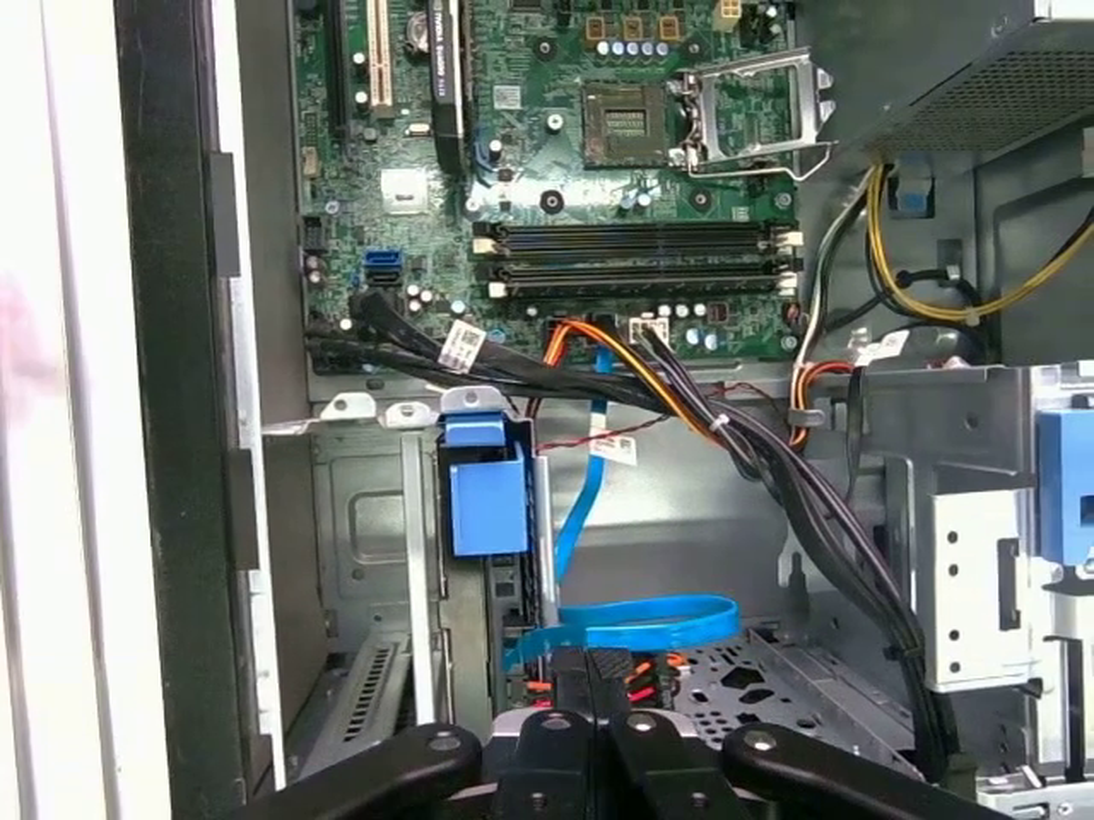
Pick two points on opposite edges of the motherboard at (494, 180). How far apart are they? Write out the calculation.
Real size ~ 24.4 cm
Endpoints: (299, 180), (792, 180)
Size in pixels = 792 - 299 = 493 px
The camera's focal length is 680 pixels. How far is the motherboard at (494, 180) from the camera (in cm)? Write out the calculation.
Distance from the camera = focal length * real size / size in pixels = 680 * 24.4 / 493 = 33.7 cm
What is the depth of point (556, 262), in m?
0.327
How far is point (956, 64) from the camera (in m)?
0.238
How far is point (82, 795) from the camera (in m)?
0.172
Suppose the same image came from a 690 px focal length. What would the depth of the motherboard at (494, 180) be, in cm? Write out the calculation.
Distance from the camera = focal length * real size / size in pixels = 690 * 24.4 / 493 = 34.2 cm
